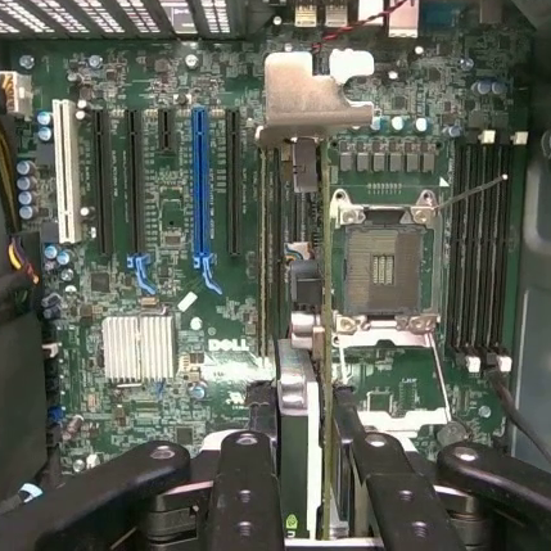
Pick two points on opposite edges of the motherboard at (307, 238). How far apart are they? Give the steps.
True span: about 30.3 cm
Endpoints: (43, 252), (518, 227)
Span in the image = sqrt((518 - 43)^2 + (252 - 227)^2) = 476 px
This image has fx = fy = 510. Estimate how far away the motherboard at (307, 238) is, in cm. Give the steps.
Distance from the camera = focal length * true span / span in the image = 510 * 30.3 / 476 = 32.5 cm
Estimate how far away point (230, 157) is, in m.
0.31
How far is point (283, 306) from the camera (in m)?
0.33
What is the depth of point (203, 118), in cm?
30.4
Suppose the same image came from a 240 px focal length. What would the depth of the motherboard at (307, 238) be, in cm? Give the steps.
Distance from the camera = focal length * true span / span in the image = 240 * 30.3 / 476 = 15.3 cm
